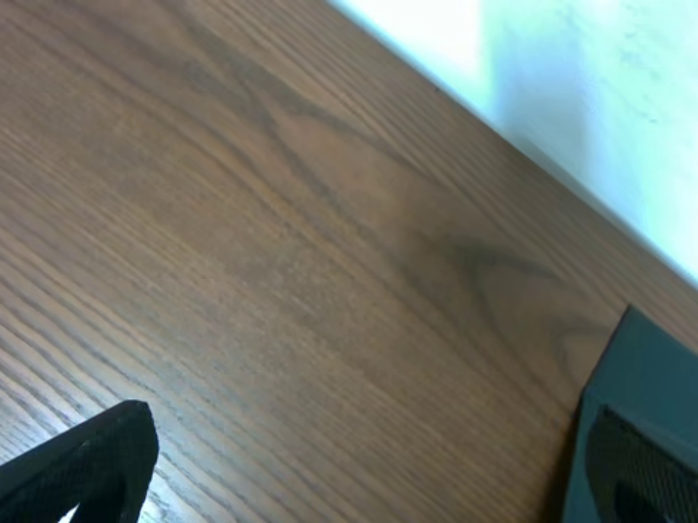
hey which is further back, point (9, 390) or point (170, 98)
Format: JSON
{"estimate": "point (170, 98)"}
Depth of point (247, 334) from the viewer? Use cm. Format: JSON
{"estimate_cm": 31.6}
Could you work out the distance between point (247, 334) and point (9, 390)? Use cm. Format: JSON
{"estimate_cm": 14.4}
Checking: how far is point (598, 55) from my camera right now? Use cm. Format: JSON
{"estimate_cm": 29.1}
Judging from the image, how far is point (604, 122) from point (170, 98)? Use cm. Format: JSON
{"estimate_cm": 30.6}
